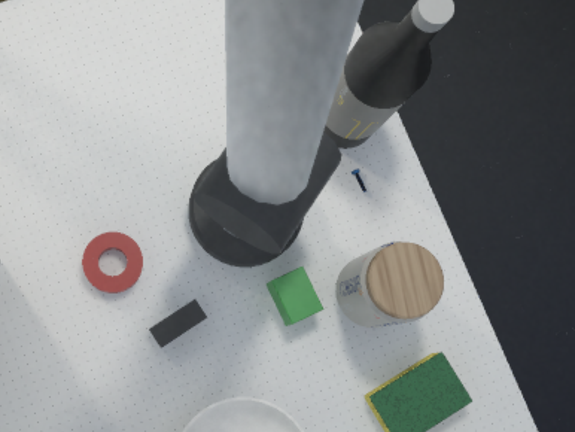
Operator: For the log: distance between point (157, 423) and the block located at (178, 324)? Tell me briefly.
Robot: The estimated distance from the block located at (178, 324) to point (157, 423) is 0.112 m.
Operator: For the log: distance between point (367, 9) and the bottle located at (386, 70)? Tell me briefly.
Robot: The estimated distance from the bottle located at (386, 70) to point (367, 9) is 1.118 m.
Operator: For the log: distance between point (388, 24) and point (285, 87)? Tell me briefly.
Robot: The estimated distance from point (285, 87) to point (388, 24) is 0.324 m.
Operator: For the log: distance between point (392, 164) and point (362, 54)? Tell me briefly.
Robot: The estimated distance from point (362, 54) to point (392, 164) is 0.224 m.
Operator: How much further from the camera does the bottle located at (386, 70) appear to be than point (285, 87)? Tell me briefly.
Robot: Measured from the camera, the bottle located at (386, 70) sits behind point (285, 87) by 0.289 m.
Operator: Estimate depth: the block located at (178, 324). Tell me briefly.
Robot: The depth of the block located at (178, 324) is 0.883 m.
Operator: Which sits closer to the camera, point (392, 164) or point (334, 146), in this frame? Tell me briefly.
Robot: Of point (392, 164) and point (334, 146), the one in front from the camera's view is point (334, 146).
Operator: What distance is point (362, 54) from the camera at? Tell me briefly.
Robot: Point (362, 54) is at a depth of 0.784 m.
